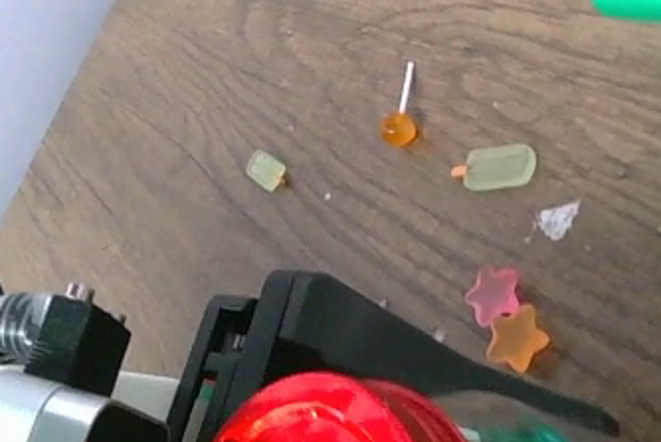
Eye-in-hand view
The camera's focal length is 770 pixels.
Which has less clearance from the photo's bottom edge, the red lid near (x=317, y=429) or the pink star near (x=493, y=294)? the red lid
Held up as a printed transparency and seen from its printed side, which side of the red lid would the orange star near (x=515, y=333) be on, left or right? right
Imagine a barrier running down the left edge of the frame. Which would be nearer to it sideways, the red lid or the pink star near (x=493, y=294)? the red lid
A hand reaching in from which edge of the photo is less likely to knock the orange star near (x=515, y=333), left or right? left
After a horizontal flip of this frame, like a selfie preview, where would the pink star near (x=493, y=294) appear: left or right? left
